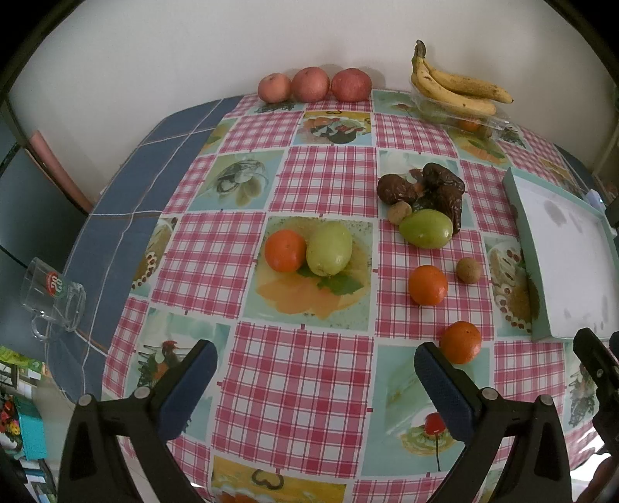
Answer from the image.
Of the two ends of the x-interval covering the green fruit at pixel <329, 247> and the small brown fruit at pixel <467, 269>, which, left or right, is set by the small brown fruit at pixel <467, 269>? Return JSON.
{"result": "right"}
Suppose the orange at pixel <426, 281> gets flicked horizontally so it leaves the picture as soon as possible. Does it go right or left? Return JSON.
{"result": "right"}
From the camera's view, to catch the green fruit at pixel <329, 247> before it topples sideways into the orange at pixel <426, 281>, put the support on its right or left side? Return JSON.
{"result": "right"}
Which half of the picture would contain the small brown fruit at pixel <467, 269>, right or left, after a flip that keeps the left and right edges where they are? Return JSON.
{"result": "right"}
